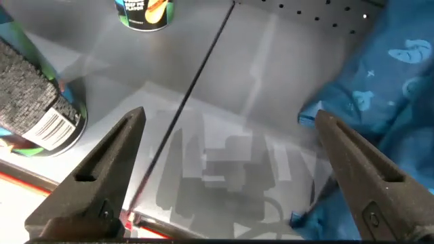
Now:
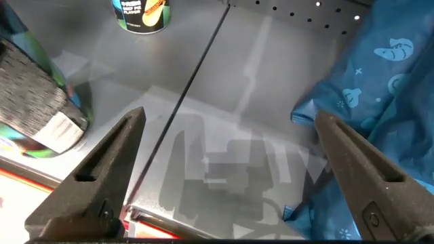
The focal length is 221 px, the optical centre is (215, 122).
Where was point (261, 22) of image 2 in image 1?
[267, 20]
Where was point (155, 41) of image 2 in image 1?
[157, 38]
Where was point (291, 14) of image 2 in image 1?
[298, 12]
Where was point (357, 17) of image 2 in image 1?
[364, 15]
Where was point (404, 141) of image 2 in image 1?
[422, 149]
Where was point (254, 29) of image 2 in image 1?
[260, 27]
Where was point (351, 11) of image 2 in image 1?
[361, 10]
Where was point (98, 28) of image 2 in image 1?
[99, 25]
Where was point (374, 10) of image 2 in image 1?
[388, 10]
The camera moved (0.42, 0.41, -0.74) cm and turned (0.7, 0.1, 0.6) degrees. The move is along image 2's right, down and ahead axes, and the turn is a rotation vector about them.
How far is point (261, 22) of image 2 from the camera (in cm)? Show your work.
In image 1: (267, 20)
Lens distortion: small
With the camera's turn undone = (267, 20) rotated by (-0.7, -0.1, -0.6) degrees = (265, 23)
Parallax in x = 265 - 261 = 4 px, too small to triangulate
Depth by eye: about 31.0 cm
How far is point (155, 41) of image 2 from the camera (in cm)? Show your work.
In image 1: (157, 38)
Lens distortion: small
With the camera's turn undone = (157, 38) rotated by (-0.7, -0.1, -0.6) degrees = (156, 42)
Parallax in x = 156 - 155 = 1 px, too small to triangulate
Depth by eye: about 27.7 cm
